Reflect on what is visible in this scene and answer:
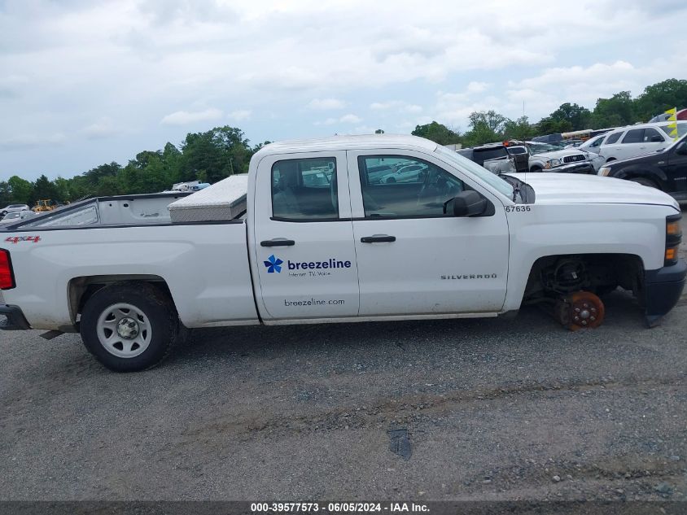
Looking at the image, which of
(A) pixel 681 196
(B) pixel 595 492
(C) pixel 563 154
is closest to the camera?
(B) pixel 595 492

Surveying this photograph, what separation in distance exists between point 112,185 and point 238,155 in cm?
2156

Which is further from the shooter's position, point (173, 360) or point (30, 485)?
point (173, 360)

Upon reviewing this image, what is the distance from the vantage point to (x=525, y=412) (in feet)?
13.6

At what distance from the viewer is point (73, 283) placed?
5439 millimetres

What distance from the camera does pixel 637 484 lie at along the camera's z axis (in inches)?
130

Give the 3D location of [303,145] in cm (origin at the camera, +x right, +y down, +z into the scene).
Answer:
(-36, -100, 546)

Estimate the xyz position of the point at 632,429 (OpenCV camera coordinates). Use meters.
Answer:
(1.80, 1.08, 3.81)

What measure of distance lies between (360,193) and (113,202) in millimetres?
3408

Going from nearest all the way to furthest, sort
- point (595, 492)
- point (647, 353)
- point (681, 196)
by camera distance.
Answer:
1. point (595, 492)
2. point (647, 353)
3. point (681, 196)

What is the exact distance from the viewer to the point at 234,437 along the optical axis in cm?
423

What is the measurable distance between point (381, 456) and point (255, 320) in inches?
78.8

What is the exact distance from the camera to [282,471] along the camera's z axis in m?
3.76

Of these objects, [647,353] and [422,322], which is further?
[422,322]

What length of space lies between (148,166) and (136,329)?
56401 mm

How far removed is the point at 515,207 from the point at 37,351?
5104 mm

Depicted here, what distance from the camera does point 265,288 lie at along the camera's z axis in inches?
206

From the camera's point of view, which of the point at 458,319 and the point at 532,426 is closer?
the point at 532,426

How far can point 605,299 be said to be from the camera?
610cm

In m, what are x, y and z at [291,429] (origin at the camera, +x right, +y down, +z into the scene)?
(-0.36, 1.20, 4.25)

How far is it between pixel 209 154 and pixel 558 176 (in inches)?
1348

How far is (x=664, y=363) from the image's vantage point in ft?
15.2

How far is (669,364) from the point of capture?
4.62 m
